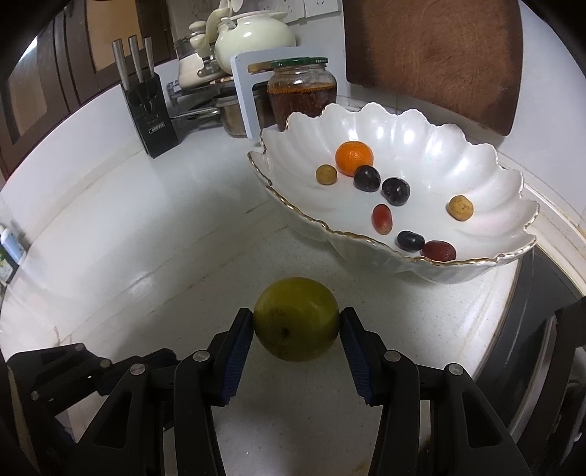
pixel 276,151 depth from viewpoint	0.215 m.
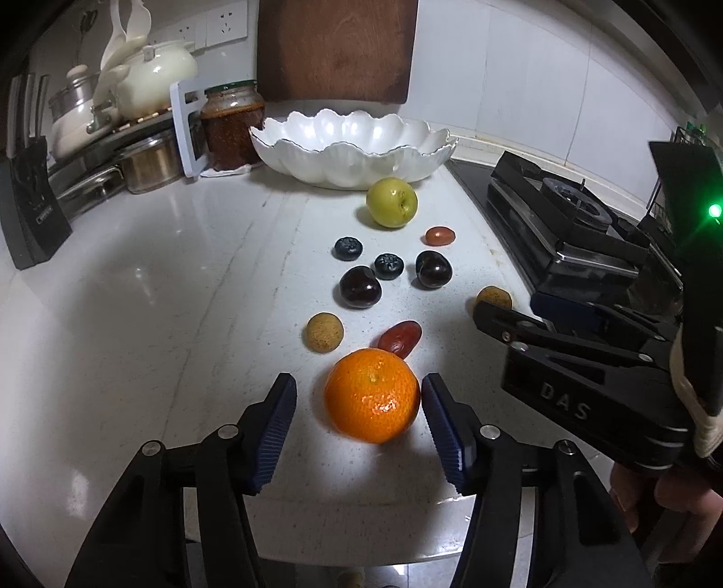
pixel 221,431 depth from viewpoint	0.072 m.
